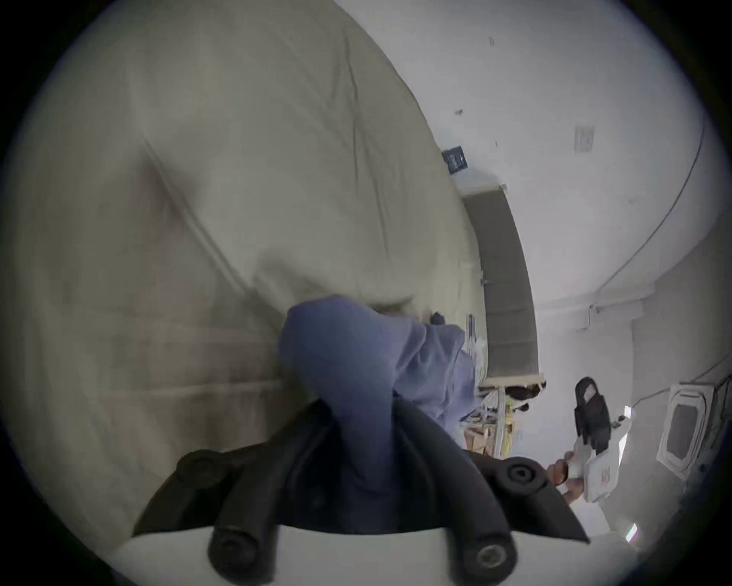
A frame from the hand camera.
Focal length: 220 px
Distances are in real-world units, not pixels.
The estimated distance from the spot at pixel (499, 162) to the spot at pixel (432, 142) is 674 millimetres.
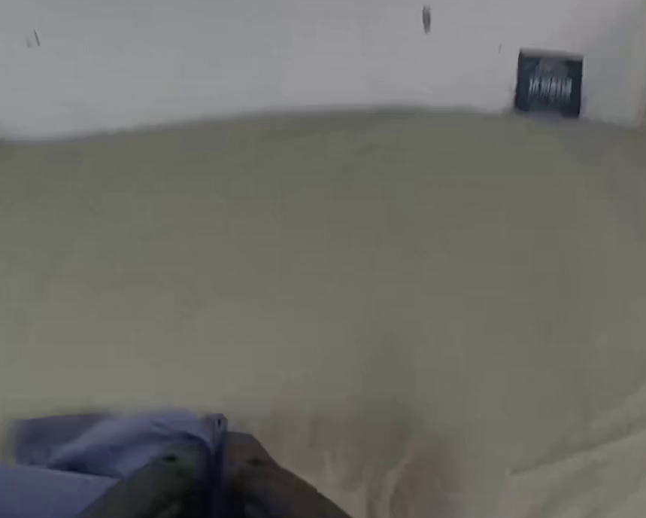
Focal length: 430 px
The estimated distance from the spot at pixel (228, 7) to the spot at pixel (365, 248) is 655 millimetres.
